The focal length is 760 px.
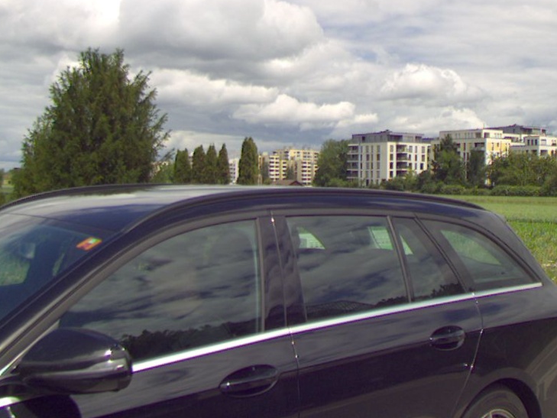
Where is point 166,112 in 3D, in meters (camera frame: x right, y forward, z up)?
(-2.87, 19.03, 2.34)

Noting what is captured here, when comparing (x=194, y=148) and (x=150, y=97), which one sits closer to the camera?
(x=150, y=97)

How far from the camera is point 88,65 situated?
17796 mm

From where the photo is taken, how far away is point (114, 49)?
1716 centimetres

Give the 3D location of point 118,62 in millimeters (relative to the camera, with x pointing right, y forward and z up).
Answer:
(-3704, 17236, 3243)

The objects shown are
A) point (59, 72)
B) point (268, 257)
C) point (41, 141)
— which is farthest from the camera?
point (41, 141)

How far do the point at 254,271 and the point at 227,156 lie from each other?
2598 centimetres

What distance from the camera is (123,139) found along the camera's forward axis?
17.2 metres

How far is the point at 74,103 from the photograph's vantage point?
56.1ft

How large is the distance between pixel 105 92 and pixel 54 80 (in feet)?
3.89

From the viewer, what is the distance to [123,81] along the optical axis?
1739 cm

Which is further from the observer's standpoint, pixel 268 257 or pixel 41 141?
pixel 41 141

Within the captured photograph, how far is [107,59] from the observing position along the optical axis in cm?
1811

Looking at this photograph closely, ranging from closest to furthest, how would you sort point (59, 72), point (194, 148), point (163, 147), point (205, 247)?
point (205, 247)
point (59, 72)
point (163, 147)
point (194, 148)

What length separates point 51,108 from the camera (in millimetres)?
18340

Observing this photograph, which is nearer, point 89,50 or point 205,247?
point 205,247

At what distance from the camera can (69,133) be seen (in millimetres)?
17240

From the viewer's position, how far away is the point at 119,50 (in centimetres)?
1718

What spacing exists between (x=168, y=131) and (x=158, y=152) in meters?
0.58

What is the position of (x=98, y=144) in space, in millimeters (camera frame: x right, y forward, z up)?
(-4194, 17352, 1451)

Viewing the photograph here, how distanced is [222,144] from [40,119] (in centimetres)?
988

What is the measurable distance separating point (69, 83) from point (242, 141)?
38.2 ft

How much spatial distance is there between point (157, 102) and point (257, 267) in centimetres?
1359
